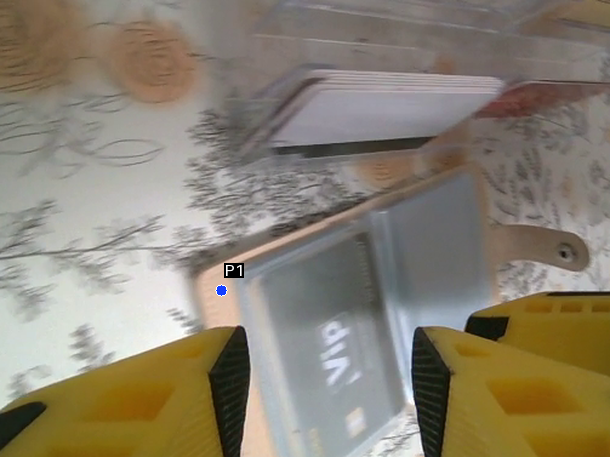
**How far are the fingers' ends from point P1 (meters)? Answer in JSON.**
{"estimate_m": 0.082}

